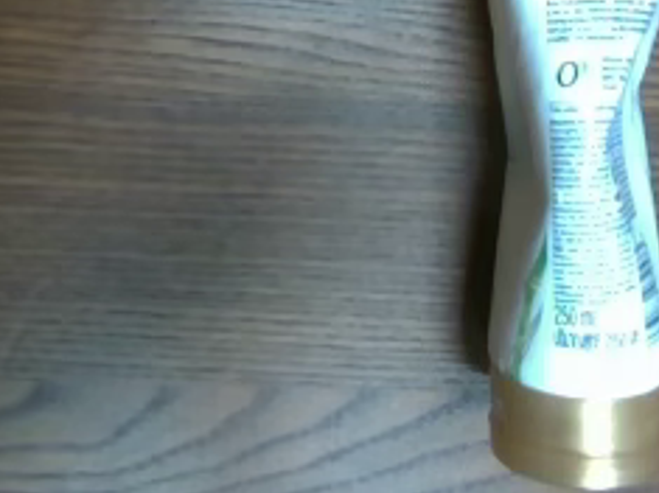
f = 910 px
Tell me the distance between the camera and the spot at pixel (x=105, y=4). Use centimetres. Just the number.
24.3
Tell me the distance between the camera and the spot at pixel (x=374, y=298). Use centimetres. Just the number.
28.1
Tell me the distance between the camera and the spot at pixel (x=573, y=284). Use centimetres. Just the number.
24.1
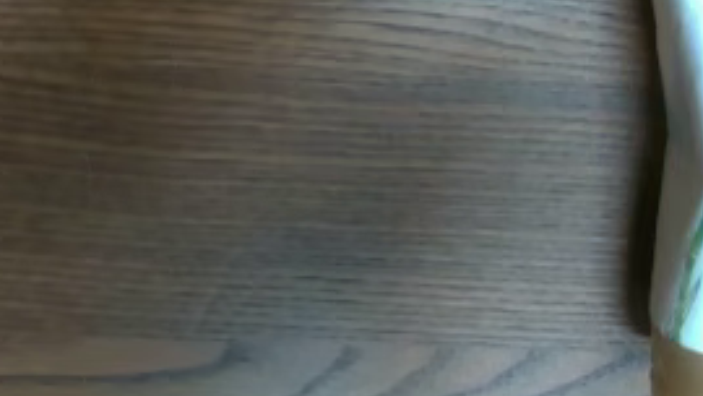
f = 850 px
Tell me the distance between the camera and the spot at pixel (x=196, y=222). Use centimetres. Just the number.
27.5
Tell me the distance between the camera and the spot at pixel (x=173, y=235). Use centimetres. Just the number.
27.7
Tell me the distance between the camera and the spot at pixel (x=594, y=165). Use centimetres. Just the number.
26.4
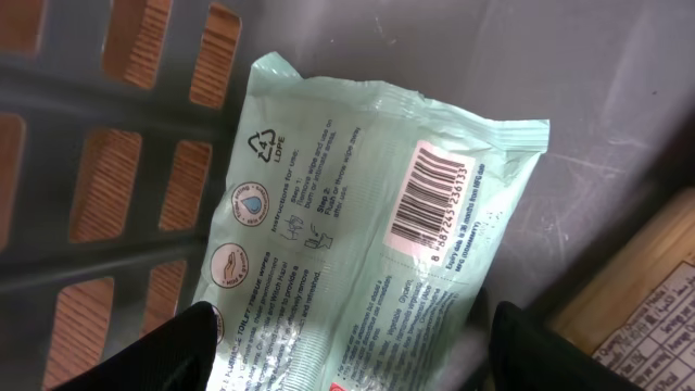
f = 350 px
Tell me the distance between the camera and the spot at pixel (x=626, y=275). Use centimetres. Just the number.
7.6
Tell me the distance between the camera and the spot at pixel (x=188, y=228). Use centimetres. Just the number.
10.5
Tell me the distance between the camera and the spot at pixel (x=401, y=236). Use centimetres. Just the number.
8.8
